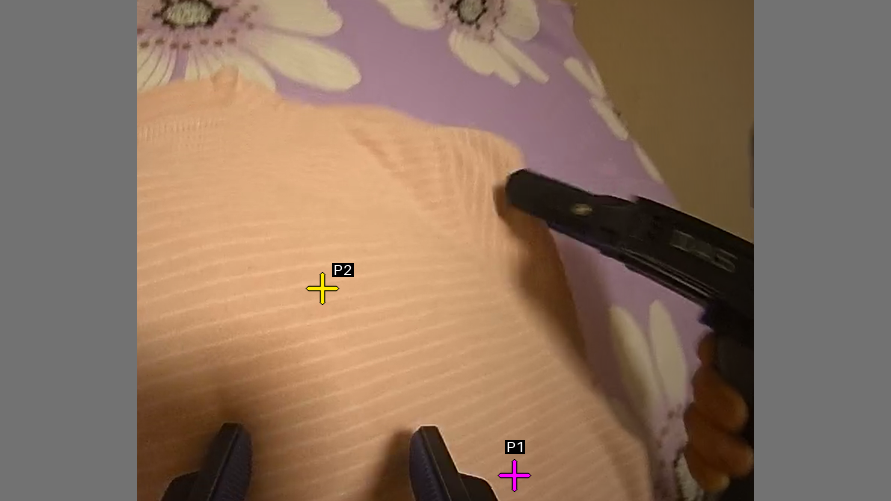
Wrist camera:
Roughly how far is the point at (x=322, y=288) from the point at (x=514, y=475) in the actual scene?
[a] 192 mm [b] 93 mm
b
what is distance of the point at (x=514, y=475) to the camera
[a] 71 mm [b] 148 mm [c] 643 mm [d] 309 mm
b
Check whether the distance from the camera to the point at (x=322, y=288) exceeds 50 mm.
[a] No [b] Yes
b
